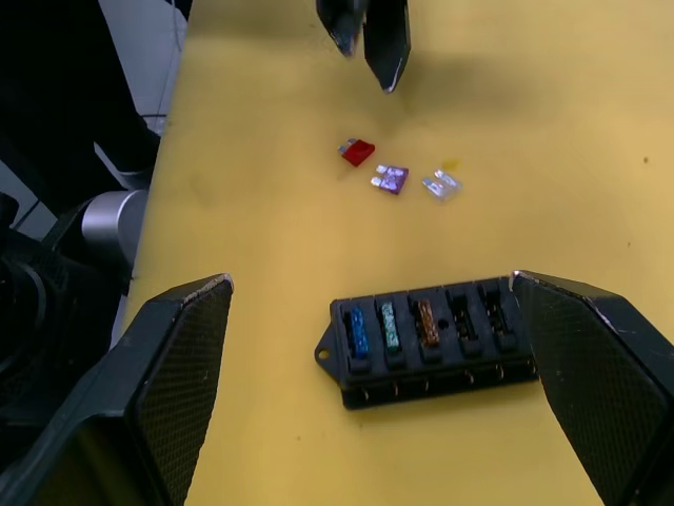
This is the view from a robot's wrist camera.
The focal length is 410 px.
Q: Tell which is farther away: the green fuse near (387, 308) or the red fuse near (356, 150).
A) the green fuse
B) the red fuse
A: B
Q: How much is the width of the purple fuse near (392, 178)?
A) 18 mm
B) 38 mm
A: A
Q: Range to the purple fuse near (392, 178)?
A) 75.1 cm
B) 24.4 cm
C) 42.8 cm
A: B
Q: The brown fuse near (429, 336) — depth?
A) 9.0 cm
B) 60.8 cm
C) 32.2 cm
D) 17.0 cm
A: D
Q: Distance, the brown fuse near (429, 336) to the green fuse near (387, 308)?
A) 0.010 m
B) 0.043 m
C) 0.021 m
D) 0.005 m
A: C
